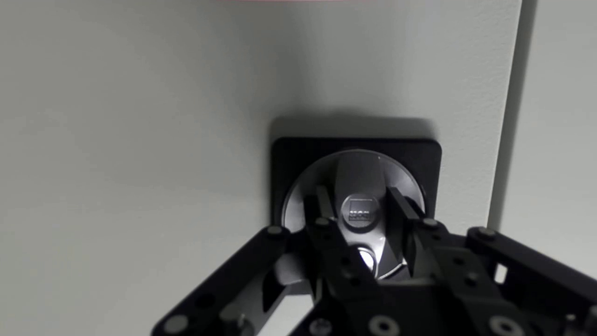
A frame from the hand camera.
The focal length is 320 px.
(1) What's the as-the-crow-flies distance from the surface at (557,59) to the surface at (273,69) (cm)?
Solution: Looks like 15 cm.
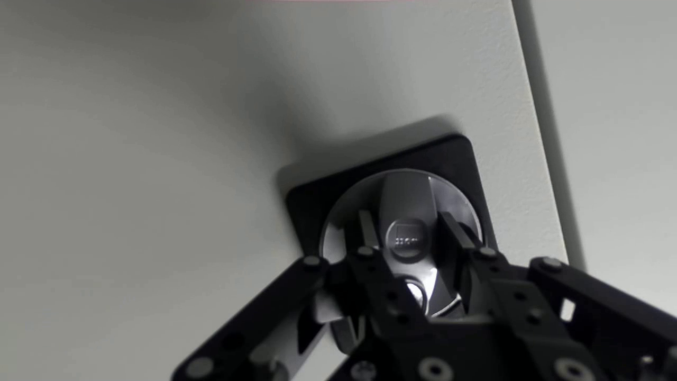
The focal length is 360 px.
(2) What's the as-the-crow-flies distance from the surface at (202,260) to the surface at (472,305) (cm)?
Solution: Looks like 12 cm.
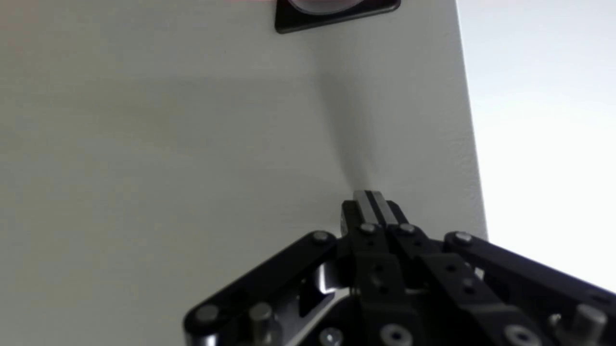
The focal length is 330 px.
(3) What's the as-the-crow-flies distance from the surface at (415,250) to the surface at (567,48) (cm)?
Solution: Looks like 73 cm.
